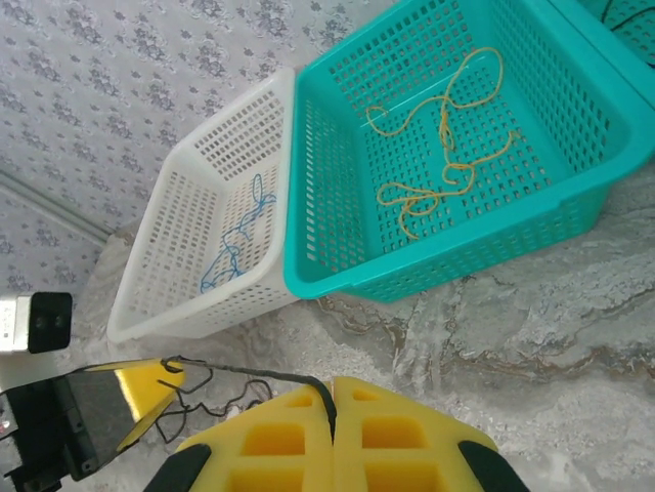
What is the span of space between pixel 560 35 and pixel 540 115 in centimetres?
9.5

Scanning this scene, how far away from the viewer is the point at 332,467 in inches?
2.26

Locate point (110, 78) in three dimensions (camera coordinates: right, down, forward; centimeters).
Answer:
(-33.6, -25.8, 60.8)

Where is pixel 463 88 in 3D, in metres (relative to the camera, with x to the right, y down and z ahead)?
(0.159, -0.187, 0.472)

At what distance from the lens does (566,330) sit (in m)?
0.284

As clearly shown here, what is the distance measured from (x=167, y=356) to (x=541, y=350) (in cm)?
45.7

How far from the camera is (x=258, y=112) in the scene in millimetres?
584

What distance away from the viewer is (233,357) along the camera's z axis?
466 millimetres

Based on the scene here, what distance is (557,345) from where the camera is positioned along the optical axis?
0.282 metres

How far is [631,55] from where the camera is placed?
0.803 ft

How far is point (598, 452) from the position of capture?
0.240 meters

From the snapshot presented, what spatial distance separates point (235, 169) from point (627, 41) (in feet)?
1.703

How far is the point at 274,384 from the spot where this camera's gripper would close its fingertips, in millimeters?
339

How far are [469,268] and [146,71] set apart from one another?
1.791 ft

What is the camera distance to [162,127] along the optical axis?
2.225 ft

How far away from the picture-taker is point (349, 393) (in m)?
0.083

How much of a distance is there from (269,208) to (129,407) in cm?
35.9

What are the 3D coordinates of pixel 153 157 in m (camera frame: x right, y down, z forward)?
(-0.326, -0.165, 0.737)

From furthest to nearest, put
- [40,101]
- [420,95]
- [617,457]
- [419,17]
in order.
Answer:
1. [40,101]
2. [420,95]
3. [419,17]
4. [617,457]

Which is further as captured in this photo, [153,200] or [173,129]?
[173,129]

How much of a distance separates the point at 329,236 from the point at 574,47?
239 mm

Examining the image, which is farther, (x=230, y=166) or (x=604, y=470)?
(x=230, y=166)

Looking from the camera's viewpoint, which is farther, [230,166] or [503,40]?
[230,166]

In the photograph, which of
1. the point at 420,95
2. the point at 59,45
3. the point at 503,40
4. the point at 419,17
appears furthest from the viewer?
the point at 59,45

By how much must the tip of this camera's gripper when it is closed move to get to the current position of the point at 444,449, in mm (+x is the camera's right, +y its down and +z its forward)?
(17, -4, -32)

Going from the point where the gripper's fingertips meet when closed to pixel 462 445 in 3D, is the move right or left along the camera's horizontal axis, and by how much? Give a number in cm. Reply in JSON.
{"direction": "right", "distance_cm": 2.0}

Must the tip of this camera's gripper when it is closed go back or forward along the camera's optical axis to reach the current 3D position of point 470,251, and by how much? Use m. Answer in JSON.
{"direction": "forward", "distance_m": 0.201}
